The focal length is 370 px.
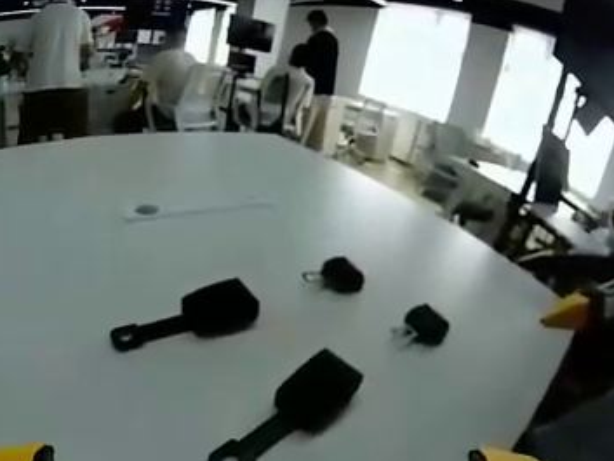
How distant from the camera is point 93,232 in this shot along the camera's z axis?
48.3 centimetres

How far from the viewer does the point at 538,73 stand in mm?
3122

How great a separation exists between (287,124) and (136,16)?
177.4cm

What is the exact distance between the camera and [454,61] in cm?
378.5

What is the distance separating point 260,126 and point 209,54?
3281 mm

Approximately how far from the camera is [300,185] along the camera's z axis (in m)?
0.859

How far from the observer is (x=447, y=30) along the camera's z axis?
3766mm

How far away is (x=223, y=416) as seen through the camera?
275 millimetres

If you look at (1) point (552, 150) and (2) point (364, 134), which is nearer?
(1) point (552, 150)

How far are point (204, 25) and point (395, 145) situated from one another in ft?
12.654

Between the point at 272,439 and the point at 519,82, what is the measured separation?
423.3 cm

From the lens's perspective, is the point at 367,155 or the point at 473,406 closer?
the point at 473,406

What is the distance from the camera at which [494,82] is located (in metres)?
3.480

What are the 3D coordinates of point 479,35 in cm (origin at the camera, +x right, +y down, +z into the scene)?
(202.3, -226.7, 349.2)

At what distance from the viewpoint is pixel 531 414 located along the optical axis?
0.347 metres

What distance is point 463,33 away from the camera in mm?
3630

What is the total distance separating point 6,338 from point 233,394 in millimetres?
244

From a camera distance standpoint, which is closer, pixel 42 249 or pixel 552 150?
pixel 42 249

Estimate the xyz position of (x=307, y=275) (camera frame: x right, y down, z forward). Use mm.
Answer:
(0, 62, 508)

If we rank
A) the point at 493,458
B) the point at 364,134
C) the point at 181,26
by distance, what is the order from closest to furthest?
the point at 493,458 → the point at 181,26 → the point at 364,134

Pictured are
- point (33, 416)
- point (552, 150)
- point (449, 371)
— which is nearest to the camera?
point (33, 416)

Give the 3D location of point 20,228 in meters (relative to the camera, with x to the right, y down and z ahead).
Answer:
(-0.436, -0.017, 0.442)

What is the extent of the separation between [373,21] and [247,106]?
275.1cm
